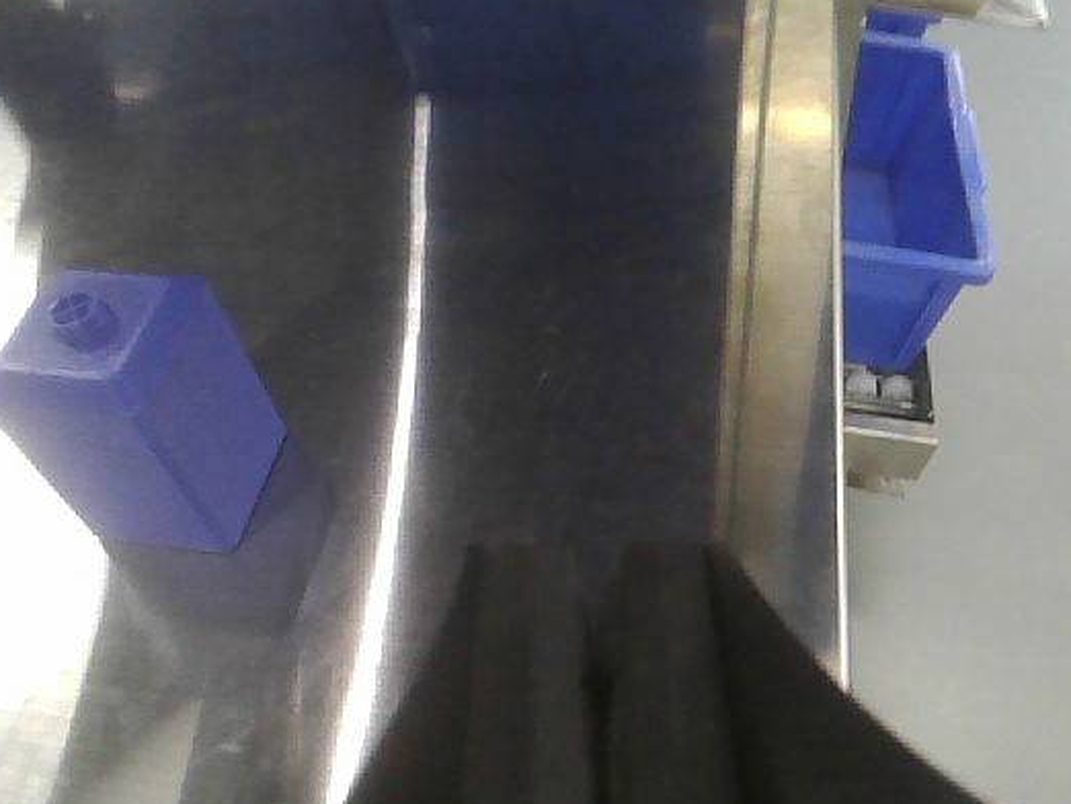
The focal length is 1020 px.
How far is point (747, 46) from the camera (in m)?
0.426
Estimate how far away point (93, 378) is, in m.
0.233
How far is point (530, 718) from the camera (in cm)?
8.6
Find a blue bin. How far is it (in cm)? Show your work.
Position in the image: (916, 183)
Opposite edges: (919, 42), (919, 351)
Apparent size = 351 - 42 = 309 px
Physical size ≈ 31.0 cm
Depth = focal length × physical size / apparent size = 1020 × 31.0 / 309 = 102.3 cm
